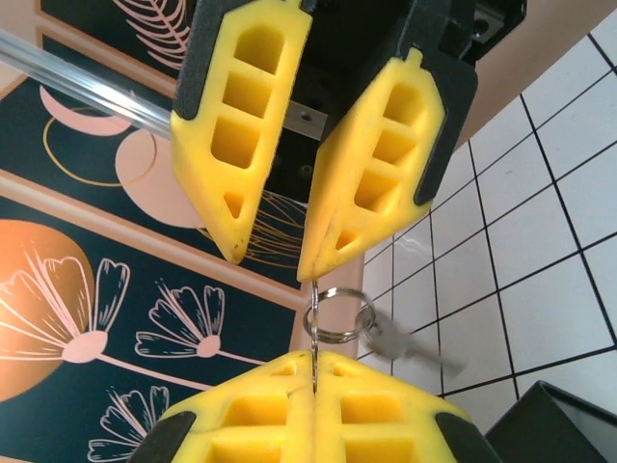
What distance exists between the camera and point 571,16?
20.40 inches

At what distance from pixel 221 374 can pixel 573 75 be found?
640mm

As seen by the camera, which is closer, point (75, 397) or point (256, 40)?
point (256, 40)

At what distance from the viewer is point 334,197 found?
0.103 meters

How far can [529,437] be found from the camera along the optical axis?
171 millimetres

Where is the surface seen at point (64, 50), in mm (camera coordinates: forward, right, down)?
(684, -440, -332)

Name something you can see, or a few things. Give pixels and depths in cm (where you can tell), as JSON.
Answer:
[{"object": "thin metal key ring", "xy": [339, 314]}, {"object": "box", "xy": [569, 424], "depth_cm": 16.0}]

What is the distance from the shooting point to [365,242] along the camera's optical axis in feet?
0.335

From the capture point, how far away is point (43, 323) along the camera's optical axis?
0.512m

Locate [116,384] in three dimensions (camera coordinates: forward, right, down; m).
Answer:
(0.519, -0.261, 0.207)

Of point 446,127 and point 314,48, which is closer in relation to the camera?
point 446,127

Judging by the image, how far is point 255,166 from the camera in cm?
9.1

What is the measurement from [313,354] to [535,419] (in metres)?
0.146

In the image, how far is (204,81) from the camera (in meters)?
0.086

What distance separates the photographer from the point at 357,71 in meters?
0.131

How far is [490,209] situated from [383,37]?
462 millimetres

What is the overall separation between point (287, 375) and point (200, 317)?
57.7 centimetres

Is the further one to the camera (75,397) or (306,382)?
(75,397)
